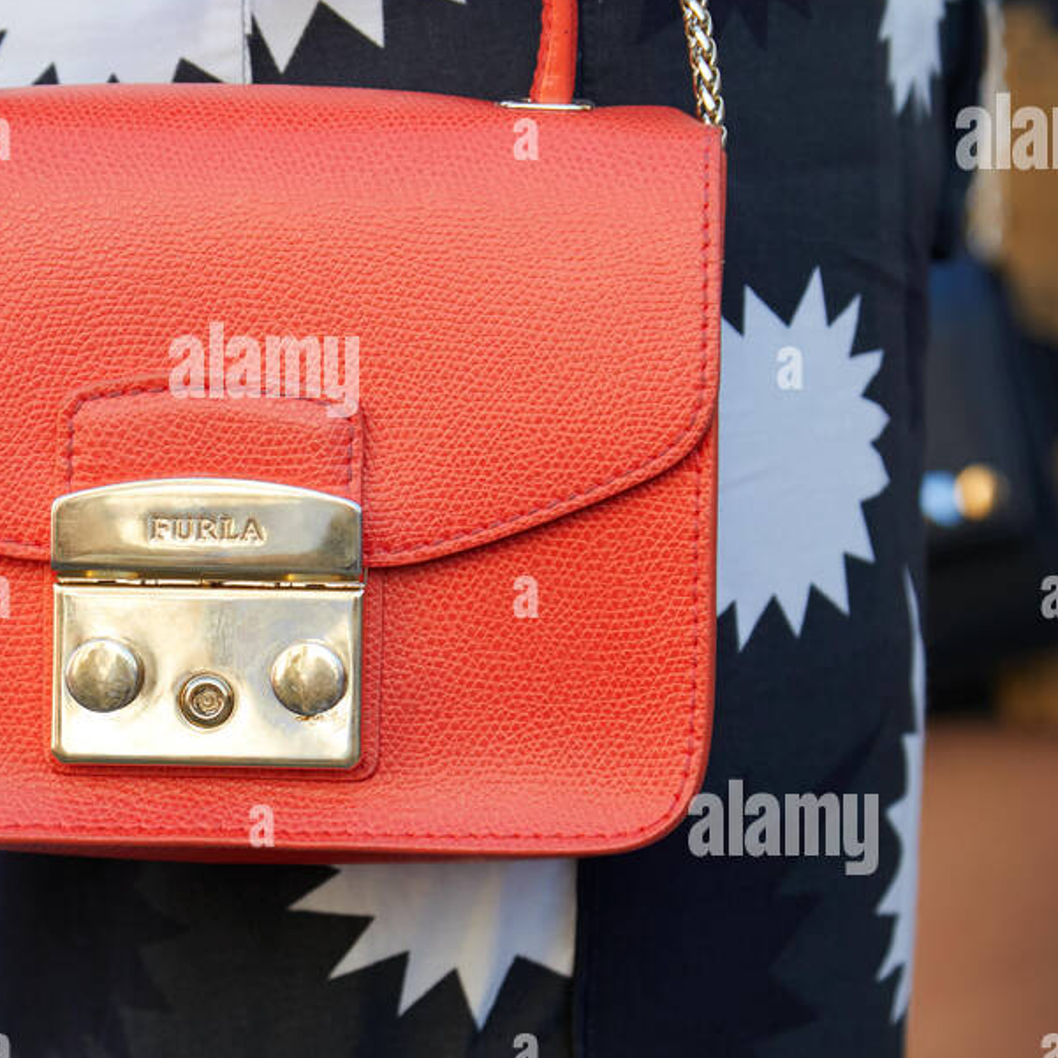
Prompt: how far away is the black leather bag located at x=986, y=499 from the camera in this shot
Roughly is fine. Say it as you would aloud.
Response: Eighty-three centimetres

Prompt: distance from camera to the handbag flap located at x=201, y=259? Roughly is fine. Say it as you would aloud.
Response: Sixty centimetres

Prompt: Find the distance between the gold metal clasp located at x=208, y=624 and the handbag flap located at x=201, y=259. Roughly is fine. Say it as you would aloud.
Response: Six centimetres

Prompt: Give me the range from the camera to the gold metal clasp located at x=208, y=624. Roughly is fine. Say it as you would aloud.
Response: Sixty centimetres

